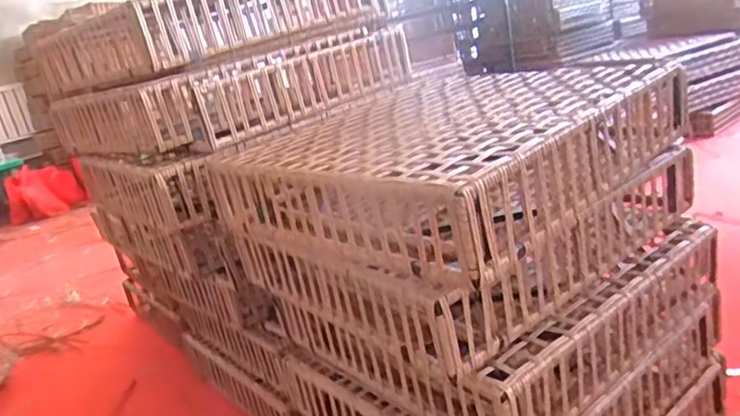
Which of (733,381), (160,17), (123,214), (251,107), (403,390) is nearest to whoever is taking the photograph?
(403,390)

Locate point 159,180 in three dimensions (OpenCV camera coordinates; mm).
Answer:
(-408, -53, 1164)

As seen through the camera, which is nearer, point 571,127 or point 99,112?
point 571,127

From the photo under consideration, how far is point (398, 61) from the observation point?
1.532m

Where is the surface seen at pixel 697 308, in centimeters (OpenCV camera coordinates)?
(65.7, 20.1, 120.3)

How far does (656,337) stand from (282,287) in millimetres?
690

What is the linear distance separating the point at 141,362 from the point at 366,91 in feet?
3.863

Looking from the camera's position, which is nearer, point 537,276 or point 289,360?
point 537,276

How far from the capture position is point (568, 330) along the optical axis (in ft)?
3.035

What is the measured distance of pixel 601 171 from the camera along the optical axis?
920mm

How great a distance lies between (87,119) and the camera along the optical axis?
1.420 m

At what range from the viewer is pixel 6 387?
1.910 m

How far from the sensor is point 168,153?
118.8 centimetres

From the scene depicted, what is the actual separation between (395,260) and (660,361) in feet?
1.984

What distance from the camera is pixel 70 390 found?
6.075 ft

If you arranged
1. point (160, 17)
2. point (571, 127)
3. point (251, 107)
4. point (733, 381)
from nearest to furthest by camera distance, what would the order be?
point (571, 127), point (160, 17), point (251, 107), point (733, 381)

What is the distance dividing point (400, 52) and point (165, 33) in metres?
0.618

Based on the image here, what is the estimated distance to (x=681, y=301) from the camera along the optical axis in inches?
46.01

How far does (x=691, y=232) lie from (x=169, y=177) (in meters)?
1.036

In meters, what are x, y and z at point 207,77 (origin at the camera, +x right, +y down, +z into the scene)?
(-0.328, -0.264, 1.213)

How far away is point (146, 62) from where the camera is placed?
1142 mm

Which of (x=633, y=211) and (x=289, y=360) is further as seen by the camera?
(x=289, y=360)

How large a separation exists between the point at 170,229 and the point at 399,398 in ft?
1.888
